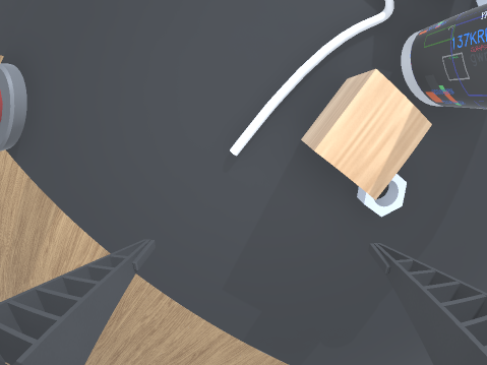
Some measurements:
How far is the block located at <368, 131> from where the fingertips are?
about 81 millimeters
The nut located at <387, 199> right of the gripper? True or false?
true
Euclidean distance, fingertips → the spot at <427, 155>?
about 161 millimeters
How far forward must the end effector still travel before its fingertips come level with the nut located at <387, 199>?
about 78 millimeters
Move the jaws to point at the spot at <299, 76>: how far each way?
25 millimeters to the right; 84 millimeters up
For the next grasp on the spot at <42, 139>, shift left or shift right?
left
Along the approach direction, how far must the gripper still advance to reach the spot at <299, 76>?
about 78 millimeters
